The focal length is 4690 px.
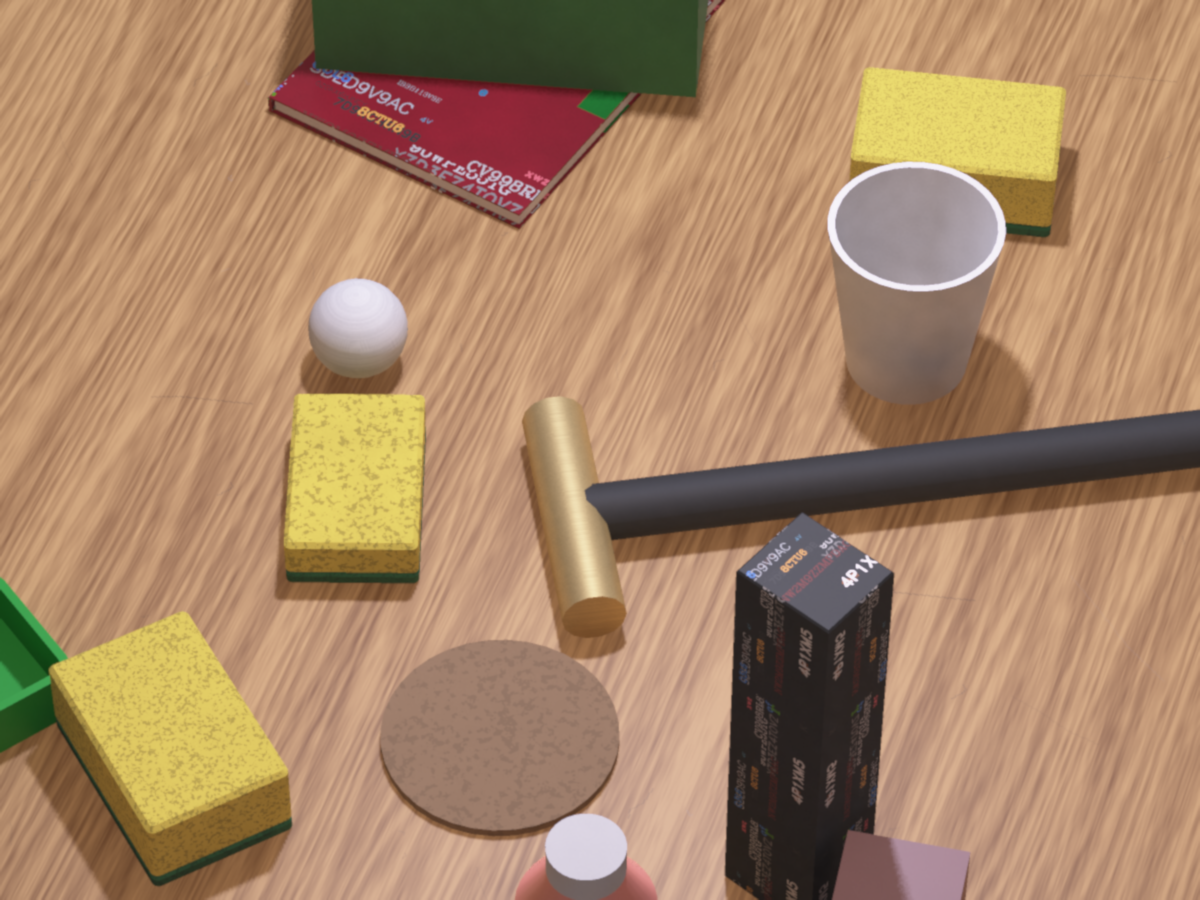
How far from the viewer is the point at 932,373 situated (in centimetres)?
199.8

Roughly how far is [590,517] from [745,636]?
0.725ft

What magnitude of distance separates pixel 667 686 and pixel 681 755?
0.036 meters

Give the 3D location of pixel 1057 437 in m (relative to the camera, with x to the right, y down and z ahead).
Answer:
(0.192, -0.005, 1.970)

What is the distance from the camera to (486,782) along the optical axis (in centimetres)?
187.9

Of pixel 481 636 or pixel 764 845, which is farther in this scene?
pixel 481 636

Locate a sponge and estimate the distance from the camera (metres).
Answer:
[355,489], 1.951 metres

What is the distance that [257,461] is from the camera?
6.542 feet

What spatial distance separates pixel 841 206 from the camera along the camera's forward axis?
6.496 feet

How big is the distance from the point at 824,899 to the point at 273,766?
0.728 ft

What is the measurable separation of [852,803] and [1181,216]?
0.412 m

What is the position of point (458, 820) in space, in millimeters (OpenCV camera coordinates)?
(-56, 147, 1866)

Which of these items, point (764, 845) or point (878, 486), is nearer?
point (764, 845)

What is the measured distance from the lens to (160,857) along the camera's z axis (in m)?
1.835

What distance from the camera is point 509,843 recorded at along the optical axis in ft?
6.115

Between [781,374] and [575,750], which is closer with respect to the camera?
[575,750]

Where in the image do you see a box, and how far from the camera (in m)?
(804, 710), 1.734 m

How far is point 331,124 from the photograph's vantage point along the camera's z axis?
211.2cm

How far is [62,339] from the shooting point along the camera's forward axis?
6.691 feet
